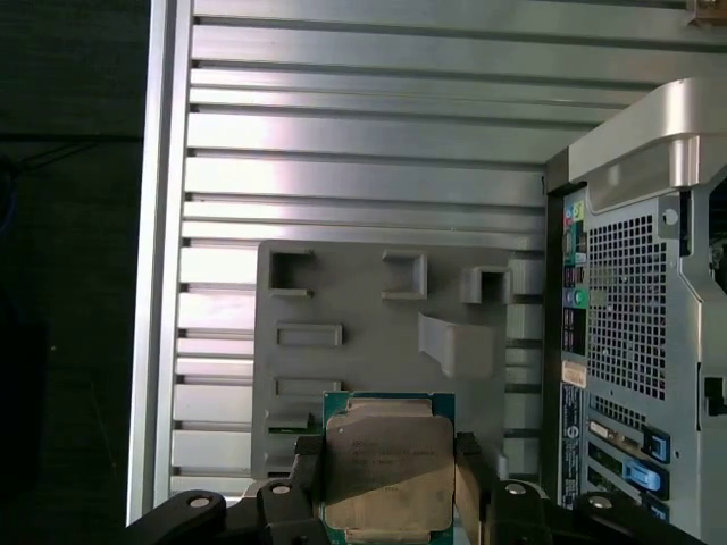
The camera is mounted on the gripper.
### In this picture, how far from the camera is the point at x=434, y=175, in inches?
15.9 inches

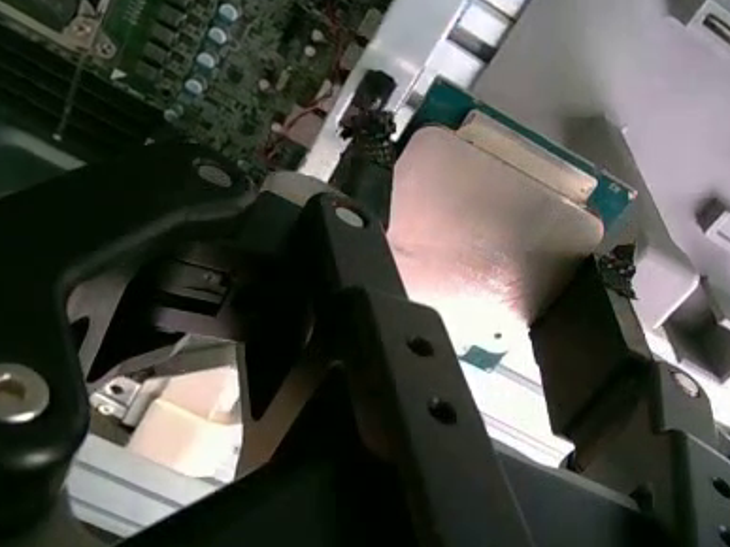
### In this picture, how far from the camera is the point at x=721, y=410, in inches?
18.4 inches

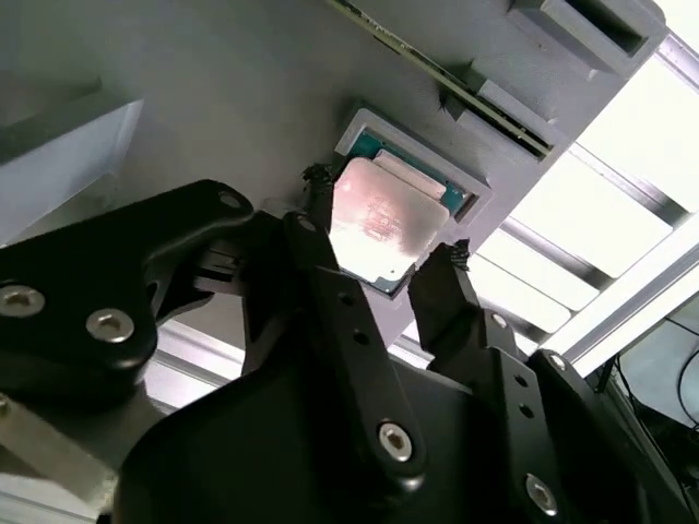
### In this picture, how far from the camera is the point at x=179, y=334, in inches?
8.9 inches

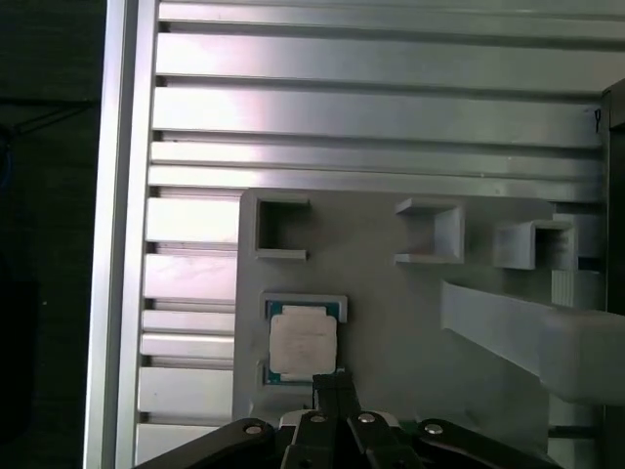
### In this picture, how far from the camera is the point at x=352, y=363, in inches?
10.5 inches

